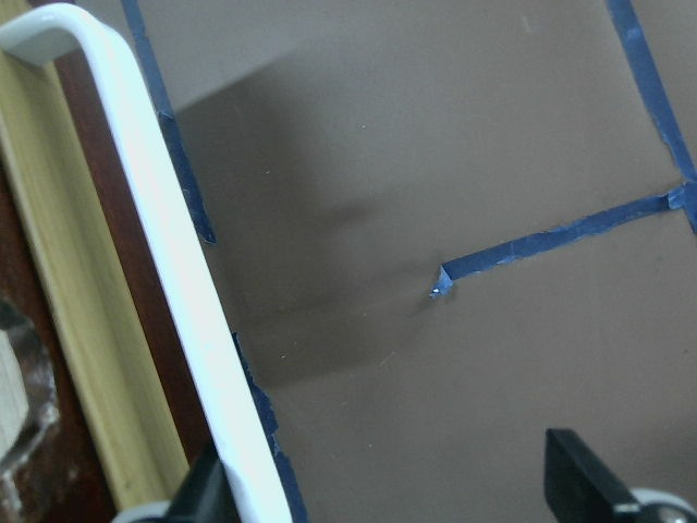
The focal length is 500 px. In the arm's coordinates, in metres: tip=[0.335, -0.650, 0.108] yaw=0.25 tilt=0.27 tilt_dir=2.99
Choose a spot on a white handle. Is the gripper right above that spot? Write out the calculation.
White handle: pixel (54, 29)
Where the gripper would land: (425, 375)
Error right in the image ≈ -0.102 m
Error up in the image ≈ 0.137 m
Image right, in the arm's axes = (cos(yaw), sin(yaw)) = (cos(0.25), sin(0.25)) = (0.969, 0.247)
Image up, in the arm's axes = (-sin(yaw), cos(yaw)) = (-0.247, 0.969)
Move = error right × image right + error up × image up = -0.102 × (0.969, 0.247) + 0.137 × (-0.247, 0.969) = (-0.133, 0.108) m
Target = tip + move = (0.335, -0.650) + (-0.133, 0.108) = (0.202, -0.542) m
Length of the move = √((-0.133)² + 0.108²) = 0.171 m
Lined up (within 0.02 m)? 0.171 ≥ 0.02, so no
